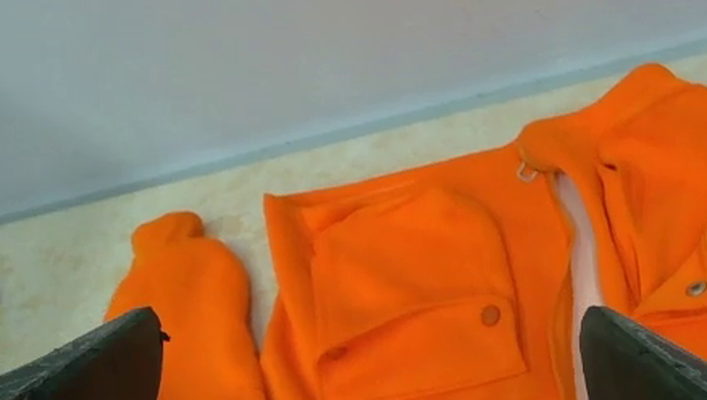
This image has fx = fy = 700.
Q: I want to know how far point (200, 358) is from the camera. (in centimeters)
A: 60.6 cm
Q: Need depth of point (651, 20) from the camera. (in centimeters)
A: 61.8 cm
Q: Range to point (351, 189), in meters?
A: 0.661 m
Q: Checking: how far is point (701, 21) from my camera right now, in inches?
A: 24.1 in
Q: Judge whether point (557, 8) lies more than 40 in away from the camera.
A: no
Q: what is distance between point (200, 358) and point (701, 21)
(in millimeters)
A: 534 mm
